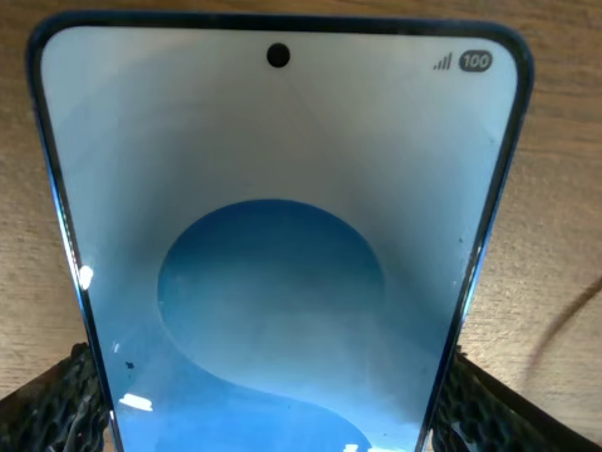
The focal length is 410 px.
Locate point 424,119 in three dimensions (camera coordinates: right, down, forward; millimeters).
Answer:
(19, -16, 64)

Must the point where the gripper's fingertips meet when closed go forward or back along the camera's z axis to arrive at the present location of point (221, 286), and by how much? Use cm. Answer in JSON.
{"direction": "back", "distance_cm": 1.9}

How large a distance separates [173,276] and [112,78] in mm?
36

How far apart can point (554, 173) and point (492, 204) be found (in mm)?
115

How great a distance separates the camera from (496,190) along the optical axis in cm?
7.0

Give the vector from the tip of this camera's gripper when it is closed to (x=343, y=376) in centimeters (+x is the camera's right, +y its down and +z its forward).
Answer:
(1.5, -0.3, -1.0)

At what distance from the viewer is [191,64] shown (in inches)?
2.37

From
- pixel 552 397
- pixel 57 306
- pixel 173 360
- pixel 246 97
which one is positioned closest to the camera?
pixel 246 97

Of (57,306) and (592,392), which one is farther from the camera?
(592,392)

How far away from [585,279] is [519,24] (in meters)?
0.115

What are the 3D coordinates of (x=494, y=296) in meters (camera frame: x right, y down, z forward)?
(0.085, 0.031, 0.183)

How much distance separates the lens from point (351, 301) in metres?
0.078

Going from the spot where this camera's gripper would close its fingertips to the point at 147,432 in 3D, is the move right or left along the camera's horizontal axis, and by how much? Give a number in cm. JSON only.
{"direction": "left", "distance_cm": 3.0}

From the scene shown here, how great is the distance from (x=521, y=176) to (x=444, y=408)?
107 millimetres

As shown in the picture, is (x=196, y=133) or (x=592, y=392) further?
(x=592, y=392)

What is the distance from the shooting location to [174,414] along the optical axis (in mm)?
89

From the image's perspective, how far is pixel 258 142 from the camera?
6.5 cm

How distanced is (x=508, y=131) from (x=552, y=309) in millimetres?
159

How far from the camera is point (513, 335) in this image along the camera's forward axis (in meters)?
0.193

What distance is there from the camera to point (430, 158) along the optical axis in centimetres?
6.7

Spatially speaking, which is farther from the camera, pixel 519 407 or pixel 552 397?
pixel 552 397

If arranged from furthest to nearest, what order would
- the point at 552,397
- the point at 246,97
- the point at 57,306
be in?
the point at 552,397 > the point at 57,306 > the point at 246,97

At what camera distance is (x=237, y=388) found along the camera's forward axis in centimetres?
8.6

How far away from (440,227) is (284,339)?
3.7 cm

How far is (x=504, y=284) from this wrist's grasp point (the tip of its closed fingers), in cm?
12.8

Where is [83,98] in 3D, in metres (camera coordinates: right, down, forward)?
(-0.034, -0.020, 0.061)

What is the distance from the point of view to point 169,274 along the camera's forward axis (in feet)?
0.246
